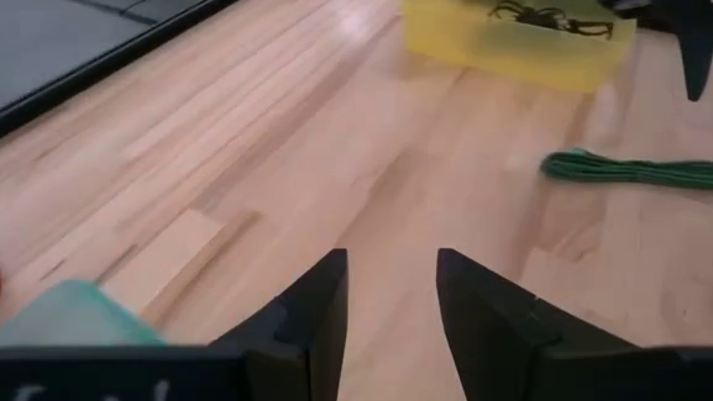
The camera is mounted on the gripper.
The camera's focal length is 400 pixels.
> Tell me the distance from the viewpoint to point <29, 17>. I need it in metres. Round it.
2.60 m, roughly.
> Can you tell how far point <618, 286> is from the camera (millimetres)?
Roughly 294 mm from the viewpoint.
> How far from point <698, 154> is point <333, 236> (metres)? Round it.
My estimate is 0.37 m.
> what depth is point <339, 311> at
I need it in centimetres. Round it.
Estimated at 9 cm.
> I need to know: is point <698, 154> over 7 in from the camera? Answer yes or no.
Yes.
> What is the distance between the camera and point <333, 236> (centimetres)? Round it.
About 33 cm.
